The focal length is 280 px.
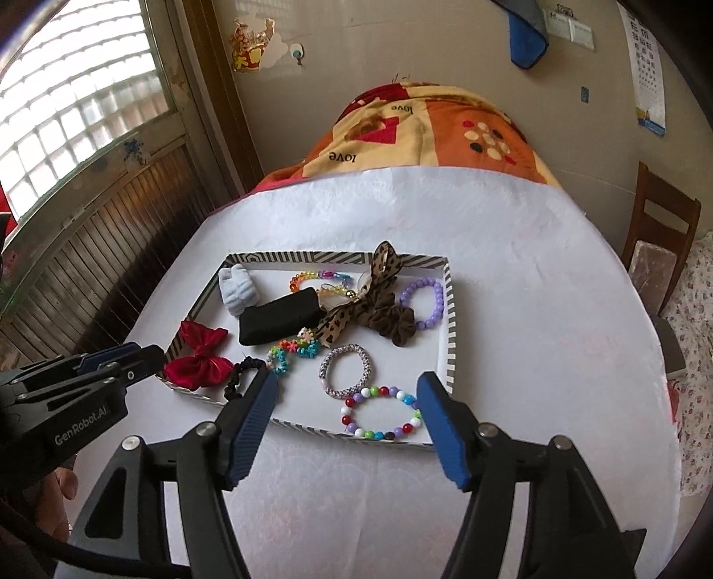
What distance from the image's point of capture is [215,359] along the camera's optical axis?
30.2 cm

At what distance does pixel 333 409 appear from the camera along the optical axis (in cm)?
25.6

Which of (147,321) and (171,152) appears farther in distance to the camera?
(171,152)

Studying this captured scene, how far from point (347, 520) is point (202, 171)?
821 mm

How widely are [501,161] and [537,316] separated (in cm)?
32.3

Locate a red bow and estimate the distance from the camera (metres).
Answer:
(198, 352), 0.299 metres

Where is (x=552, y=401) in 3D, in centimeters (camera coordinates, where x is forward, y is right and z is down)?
(21.3, 22.0, 10.2)

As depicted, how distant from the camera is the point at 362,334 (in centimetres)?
31.1

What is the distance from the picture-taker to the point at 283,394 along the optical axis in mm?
275

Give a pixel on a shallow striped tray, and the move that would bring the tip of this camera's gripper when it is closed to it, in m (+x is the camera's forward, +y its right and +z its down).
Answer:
(451, 330), offset (0.134, 0.109, -0.010)

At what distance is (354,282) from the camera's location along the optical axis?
366 millimetres

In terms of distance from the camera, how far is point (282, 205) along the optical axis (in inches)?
18.63

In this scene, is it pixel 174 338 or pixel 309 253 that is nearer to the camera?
pixel 174 338

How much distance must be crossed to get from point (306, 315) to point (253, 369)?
0.09m

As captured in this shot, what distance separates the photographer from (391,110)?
0.54m

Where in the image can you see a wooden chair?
[653, 226]

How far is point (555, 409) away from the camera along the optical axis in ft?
0.68

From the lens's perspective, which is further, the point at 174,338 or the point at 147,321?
the point at 147,321

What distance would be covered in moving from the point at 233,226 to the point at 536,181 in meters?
0.61

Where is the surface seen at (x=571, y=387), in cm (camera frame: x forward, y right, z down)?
(21.5, 25.3, 9.3)
